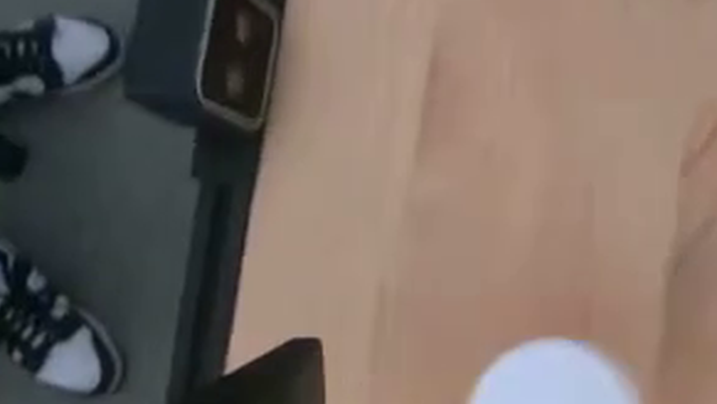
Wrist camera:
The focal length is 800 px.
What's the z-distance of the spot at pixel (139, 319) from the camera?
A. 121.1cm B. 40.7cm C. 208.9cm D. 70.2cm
A.

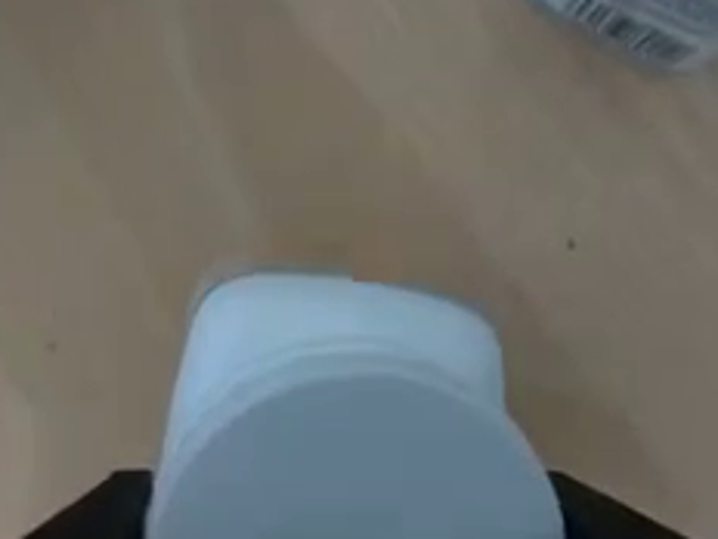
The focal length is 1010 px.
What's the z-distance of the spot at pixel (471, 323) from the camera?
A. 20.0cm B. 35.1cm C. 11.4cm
C.

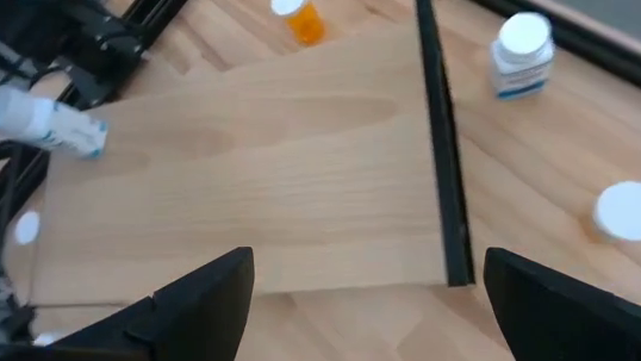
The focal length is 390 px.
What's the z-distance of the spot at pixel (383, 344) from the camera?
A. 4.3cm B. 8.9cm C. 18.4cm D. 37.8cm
D.

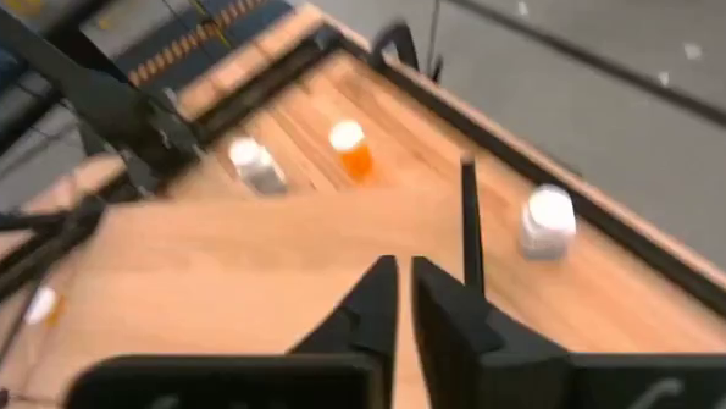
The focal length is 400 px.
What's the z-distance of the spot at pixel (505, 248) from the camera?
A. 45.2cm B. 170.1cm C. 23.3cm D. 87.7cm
A.

